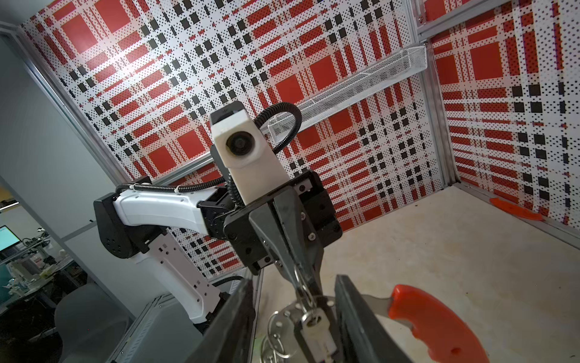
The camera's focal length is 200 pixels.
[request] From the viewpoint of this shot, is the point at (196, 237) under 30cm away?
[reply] nope
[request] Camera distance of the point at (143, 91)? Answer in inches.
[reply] about 24.9in
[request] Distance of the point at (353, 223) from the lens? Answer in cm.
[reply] about 79.2cm
